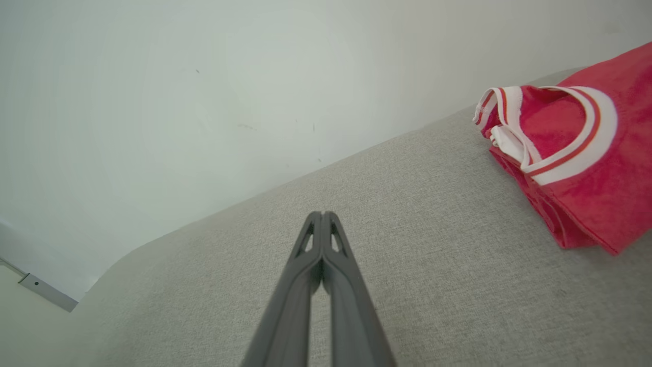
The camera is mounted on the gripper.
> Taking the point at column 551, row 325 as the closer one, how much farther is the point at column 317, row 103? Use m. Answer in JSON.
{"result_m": 0.484}
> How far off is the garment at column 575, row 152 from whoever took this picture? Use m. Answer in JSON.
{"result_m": 0.155}
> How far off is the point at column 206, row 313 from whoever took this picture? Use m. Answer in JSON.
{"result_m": 0.269}
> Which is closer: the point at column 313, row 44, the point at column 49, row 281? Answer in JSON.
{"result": "point at column 313, row 44"}
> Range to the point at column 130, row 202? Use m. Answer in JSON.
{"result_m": 0.818}
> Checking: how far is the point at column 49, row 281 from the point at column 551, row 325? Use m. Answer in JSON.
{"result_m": 1.714}
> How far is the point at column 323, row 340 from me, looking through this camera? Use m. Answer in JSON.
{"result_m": 0.189}
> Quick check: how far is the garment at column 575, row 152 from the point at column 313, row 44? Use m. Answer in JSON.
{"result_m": 0.541}
